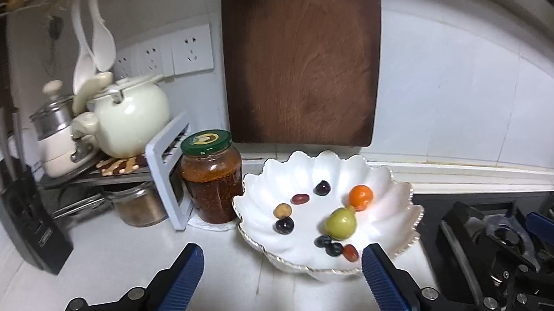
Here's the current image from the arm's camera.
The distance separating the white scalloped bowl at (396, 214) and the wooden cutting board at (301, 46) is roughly 319 mm.
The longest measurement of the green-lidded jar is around 160 mm.
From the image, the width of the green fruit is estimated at 51 mm.
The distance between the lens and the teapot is 307 mm.
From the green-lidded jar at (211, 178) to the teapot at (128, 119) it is 172 mm.
